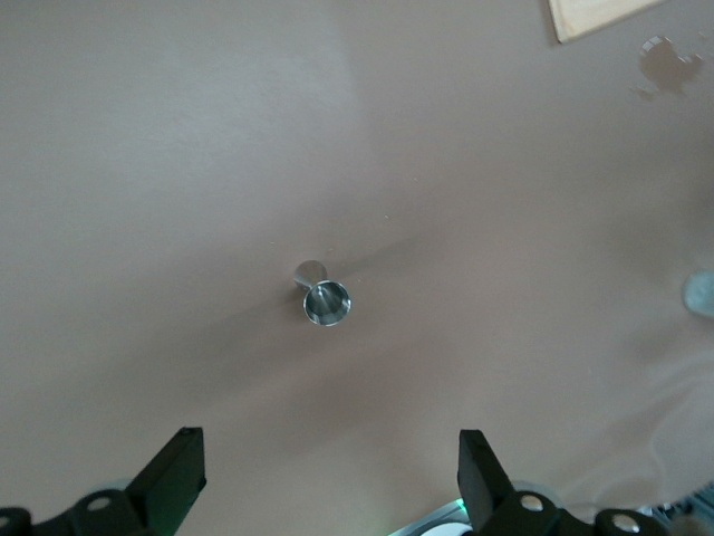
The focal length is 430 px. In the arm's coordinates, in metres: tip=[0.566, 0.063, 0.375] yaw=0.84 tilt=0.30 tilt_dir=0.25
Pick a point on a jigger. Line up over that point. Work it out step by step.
Jigger: pixel (328, 302)
Where the gripper would land: (271, 247)
Error right in the picture: about 0.060 m
Error up in the picture: about -0.063 m
Picture right, in the arm's axes = (cos(yaw), sin(yaw)) = (cos(0.84), sin(0.84)) = (0.667, 0.745)
Picture up, in the arm's axes = (-sin(yaw), cos(yaw)) = (-0.745, 0.667)
Move = error right * picture right + error up * picture up = 0.060 * (0.667, 0.745) + (-0.063) * (-0.745, 0.667) = (0.087, 0.003) m
New position = tip + move = (0.566, 0.063) + (0.087, 0.003) = (0.653, 0.066) m
Distance to move = sqrt(0.087^2 + 0.003^2) = 0.087 m
Already lined up (within 0.02 m)? 0.087 >= 0.02, so no
